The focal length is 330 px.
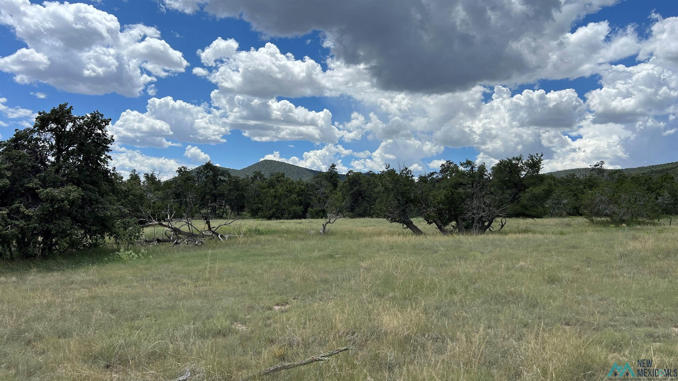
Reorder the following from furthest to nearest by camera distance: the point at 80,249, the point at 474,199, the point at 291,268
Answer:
the point at 474,199 → the point at 80,249 → the point at 291,268

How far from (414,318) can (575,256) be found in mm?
10176

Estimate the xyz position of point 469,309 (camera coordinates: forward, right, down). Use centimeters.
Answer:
(706, 276, 252)

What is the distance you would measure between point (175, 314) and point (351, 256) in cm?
858

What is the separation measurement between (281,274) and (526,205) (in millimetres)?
32295

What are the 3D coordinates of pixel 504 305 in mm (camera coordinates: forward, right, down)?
(7309, 3615, 2521)

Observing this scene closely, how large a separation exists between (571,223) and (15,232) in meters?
35.1

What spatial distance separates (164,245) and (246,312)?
530 inches

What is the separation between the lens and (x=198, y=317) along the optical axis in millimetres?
6781

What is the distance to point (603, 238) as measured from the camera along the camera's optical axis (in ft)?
55.6

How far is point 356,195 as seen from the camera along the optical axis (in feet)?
218

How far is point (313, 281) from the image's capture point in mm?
9953

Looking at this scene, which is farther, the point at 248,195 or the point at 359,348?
the point at 248,195

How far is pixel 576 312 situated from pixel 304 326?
5.50 meters

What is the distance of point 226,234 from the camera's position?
22500mm

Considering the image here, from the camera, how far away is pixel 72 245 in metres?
13.7

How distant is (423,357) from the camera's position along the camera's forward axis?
487cm

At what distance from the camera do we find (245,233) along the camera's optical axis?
23453mm

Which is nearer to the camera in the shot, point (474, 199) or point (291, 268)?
point (291, 268)

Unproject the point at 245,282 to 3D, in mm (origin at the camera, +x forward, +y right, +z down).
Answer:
(10070, -2824, 2757)

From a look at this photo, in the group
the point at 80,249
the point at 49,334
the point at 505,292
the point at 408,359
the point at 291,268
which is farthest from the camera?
the point at 80,249

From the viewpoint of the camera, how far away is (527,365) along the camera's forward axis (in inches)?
172
